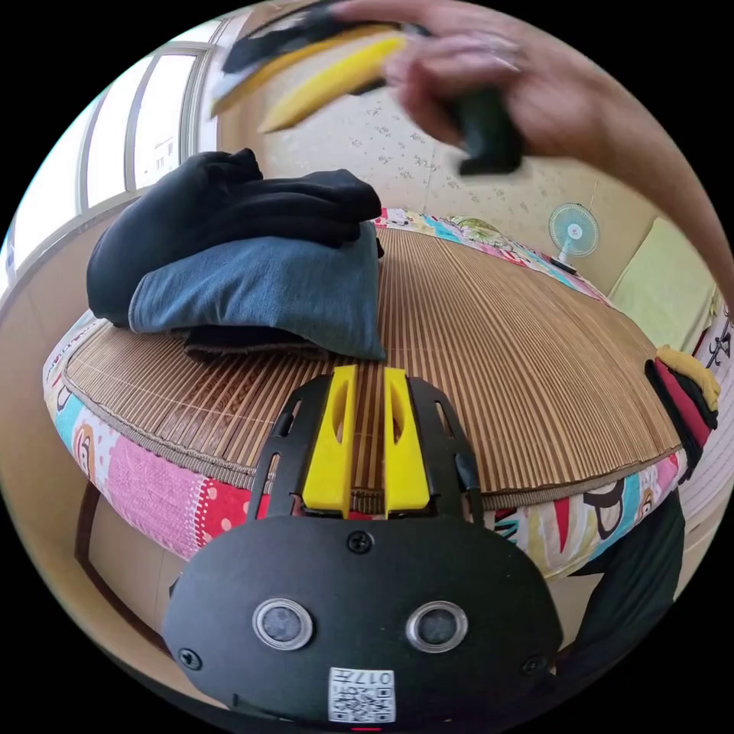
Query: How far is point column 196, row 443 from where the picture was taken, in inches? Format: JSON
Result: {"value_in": 6.0}
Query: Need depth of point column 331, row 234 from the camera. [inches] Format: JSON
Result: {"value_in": 8.4}
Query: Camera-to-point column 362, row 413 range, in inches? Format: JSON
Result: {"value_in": 7.3}
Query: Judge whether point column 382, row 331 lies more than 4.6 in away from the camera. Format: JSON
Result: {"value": true}
